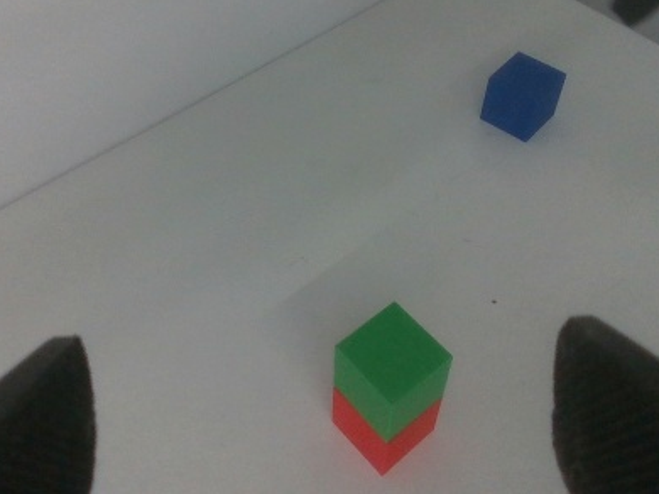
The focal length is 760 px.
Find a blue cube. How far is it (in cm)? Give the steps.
Pixel: (528, 82)
Opposite edges: (505, 129), (539, 61)
Size in the image = sqrt((539 - 505)^2 + (129 - 61)^2) = 76 px
Physical size ≈ 6.9 cm
Depth = focal length * physical size / size in the image = 760 * 6.9 / 76 = 69.0 cm
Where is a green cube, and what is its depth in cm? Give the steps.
Pixel: (392, 361)
Opposite edges: (356, 330), (426, 408)
Size in the image = sqrt((426 - 356)^2 + (408 - 330)^2) = 105 px
Physical size ≈ 6.6 cm
Depth = focal length * physical size / size in the image = 760 * 6.6 / 105 = 47.8 cm
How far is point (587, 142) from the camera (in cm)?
71.2
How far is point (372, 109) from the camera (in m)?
0.757
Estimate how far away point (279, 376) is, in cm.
56.3
